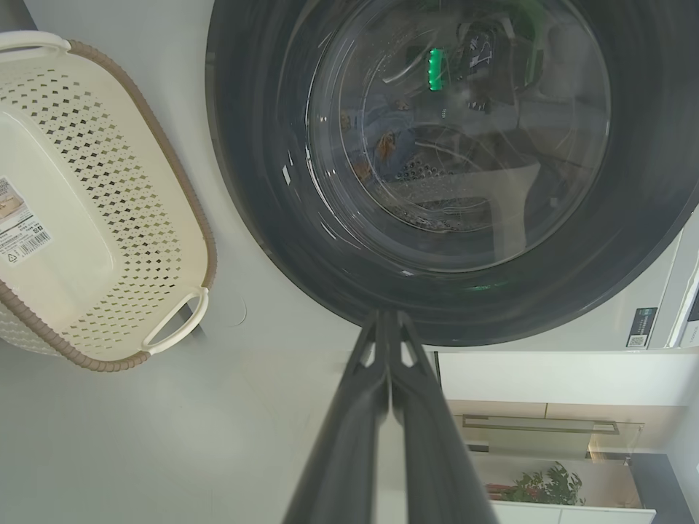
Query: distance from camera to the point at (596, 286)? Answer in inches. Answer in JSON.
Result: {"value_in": 14.0}
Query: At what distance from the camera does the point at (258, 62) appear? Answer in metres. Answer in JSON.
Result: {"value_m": 0.349}
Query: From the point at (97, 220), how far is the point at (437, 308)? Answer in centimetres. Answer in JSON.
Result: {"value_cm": 43.0}
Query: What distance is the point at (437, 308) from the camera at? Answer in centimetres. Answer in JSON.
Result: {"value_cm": 43.0}
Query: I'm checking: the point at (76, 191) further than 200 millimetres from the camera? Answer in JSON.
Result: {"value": true}
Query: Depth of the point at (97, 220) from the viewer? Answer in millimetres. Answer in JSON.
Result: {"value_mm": 458}
